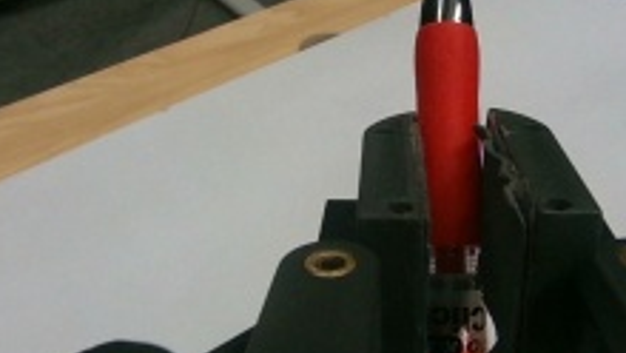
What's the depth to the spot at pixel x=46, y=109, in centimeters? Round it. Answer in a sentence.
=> Seen from the camera, the spot at pixel x=46, y=109 lies at a depth of 45 centimeters.
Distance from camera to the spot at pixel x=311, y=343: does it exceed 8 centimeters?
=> No
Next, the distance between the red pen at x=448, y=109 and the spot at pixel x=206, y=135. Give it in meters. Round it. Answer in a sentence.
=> The estimated distance from the spot at pixel x=206, y=135 to the red pen at x=448, y=109 is 0.31 meters.
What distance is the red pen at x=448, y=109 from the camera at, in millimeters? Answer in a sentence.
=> Looking through the camera, the red pen at x=448, y=109 is about 98 millimeters away.
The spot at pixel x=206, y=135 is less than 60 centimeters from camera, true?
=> Yes
